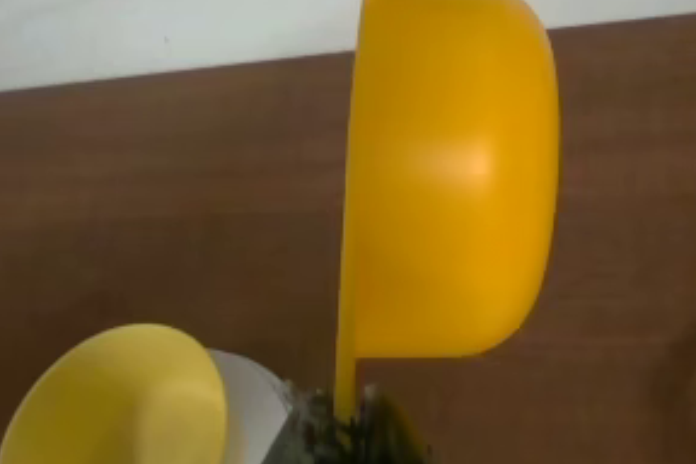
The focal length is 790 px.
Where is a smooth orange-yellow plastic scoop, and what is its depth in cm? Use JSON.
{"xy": [453, 109], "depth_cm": 9.9}
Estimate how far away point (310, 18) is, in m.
0.59
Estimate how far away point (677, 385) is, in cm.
38.8
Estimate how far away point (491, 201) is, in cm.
9.8
